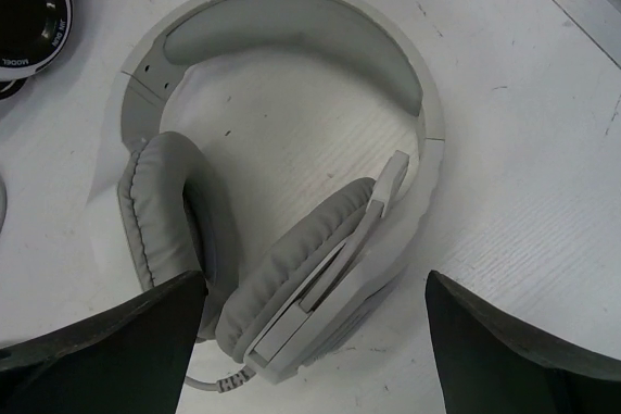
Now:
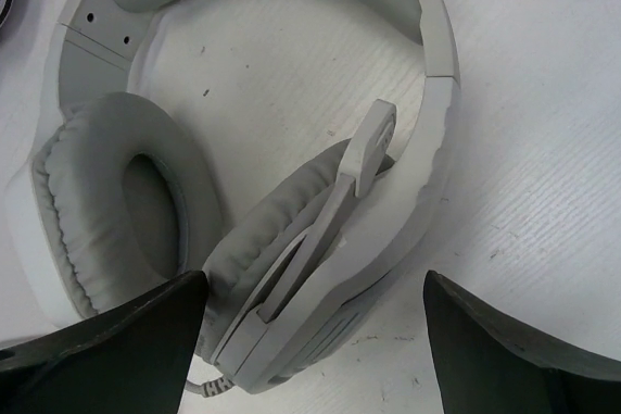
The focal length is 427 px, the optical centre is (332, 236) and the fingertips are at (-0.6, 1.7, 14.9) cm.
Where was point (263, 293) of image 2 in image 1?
[305, 290]
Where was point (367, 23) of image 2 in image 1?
[366, 93]
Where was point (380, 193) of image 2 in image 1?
[395, 218]
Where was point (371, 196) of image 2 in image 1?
[389, 219]
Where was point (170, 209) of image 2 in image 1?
[196, 229]
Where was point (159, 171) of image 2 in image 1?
[189, 197]
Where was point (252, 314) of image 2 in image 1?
[294, 306]
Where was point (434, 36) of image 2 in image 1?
[432, 110]
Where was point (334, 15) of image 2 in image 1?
[339, 84]
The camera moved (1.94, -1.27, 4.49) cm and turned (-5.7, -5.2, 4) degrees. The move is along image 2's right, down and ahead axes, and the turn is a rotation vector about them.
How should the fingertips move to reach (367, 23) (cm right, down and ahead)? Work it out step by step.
In image 1: (366, 93)
Lens distortion: small
With the camera's turn undone = (366, 93) rotated by (5.7, 5.2, -4) degrees = (395, 39)
Shift in x = 395 - 367 = 28 px
Pixels from centre = 395 - 332 = 63 px
Depth = (focal length * move right - pixels from centre * move ahead) / shift = (427 * 1.94 - 63 * 4.49) / 28 = (828.38 - 282.87) / 28 = 545.51 / 28 = 19.5 cm
Right of the camera = (x - centre x) * depth / focal length = (367 - 332) * 19.5 / 427 = 1.6 cm
Down from the camera = (y - centre y) * depth / focal length = (23 - 236) * 19.5 / 427 = -9.7 cm
From the fingertips = (right, down, depth) - fingertips = (1.6, -9.7, 19.5) - (-0.6, 1.7, 14.9) = (2.2, -11.4, 4.6) cm
If I closed now, would that point be between the fingertips? no
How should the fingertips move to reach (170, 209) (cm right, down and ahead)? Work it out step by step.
In image 1: (196, 229)
Lens distortion: small
With the camera's turn undone = (196, 229) rotated by (5.7, 5.2, -4) degrees = (235, 195)
Shift in x = 235 - 170 = 65 px
Pixels from centre = 235 - 332 = -97 px
Depth = (focal length * move right - pixels from centre * move ahead) / shift = (427 * 1.94 - (-97) * 4.49) / 65 = (828.38 - (-435.53)) / 65 = 1263.91 / 65 = 19.4 cm
Right of the camera = (x - centre x) * depth / focal length = (170 - 332) * 19.4 / 427 = -7.4 cm
Down from the camera = (y - centre y) * depth / focal length = (209 - 236) * 19.4 / 427 = -1.2 cm
From the fingertips = (right, down, depth) - fingertips = (-7.4, -1.2, 19.4) - (-0.6, 1.7, 14.9) = (-6.8, -2.9, 4.5) cm
If I closed now, would that point be between the fingertips? no
